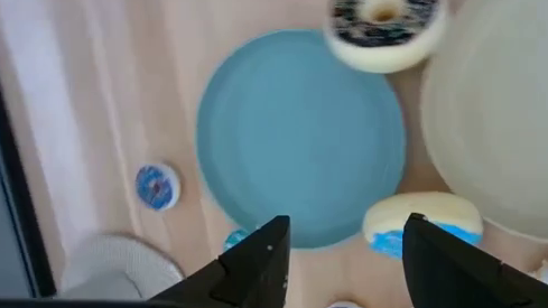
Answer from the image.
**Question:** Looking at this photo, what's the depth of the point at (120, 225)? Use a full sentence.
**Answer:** Relative to the camera, the point at (120, 225) sits at a depth of 16.2 in.

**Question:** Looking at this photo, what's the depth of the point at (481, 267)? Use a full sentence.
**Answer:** Relative to the camera, the point at (481, 267) sits at a depth of 2.7 in.

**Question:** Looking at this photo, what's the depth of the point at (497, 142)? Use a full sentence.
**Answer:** Relative to the camera, the point at (497, 142) sits at a depth of 10.1 in.

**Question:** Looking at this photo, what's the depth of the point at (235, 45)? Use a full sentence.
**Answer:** Relative to the camera, the point at (235, 45) sits at a depth of 13.0 in.

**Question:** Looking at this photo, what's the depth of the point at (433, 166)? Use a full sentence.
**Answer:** Relative to the camera, the point at (433, 166) sits at a depth of 11.0 in.

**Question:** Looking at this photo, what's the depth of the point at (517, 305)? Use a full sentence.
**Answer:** Relative to the camera, the point at (517, 305) sits at a depth of 2.1 in.

